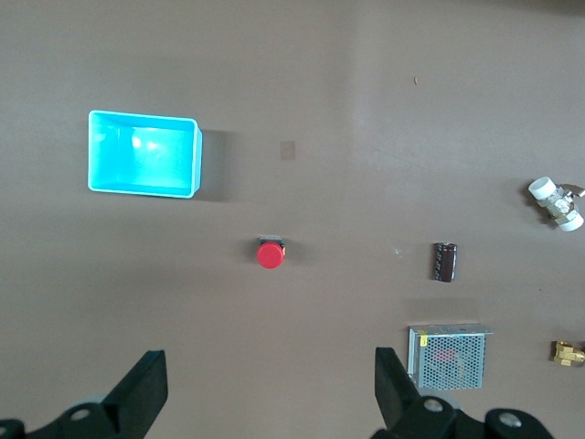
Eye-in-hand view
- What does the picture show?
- A robot gripper's dark fingers are above a plain grey-brown surface with a bright blue bin, a red button, a perforated metal box, a dark cylinder and some metal fittings.
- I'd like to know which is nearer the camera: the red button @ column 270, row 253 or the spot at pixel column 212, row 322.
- The red button @ column 270, row 253
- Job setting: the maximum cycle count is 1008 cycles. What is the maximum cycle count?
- 1008 cycles.
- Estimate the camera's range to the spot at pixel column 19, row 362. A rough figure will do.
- 60 cm
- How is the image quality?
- Fairly clear, with soft shadows.
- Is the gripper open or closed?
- It is open.
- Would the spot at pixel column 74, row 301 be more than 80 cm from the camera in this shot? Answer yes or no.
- No
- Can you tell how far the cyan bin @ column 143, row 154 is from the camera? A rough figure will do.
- 56 cm
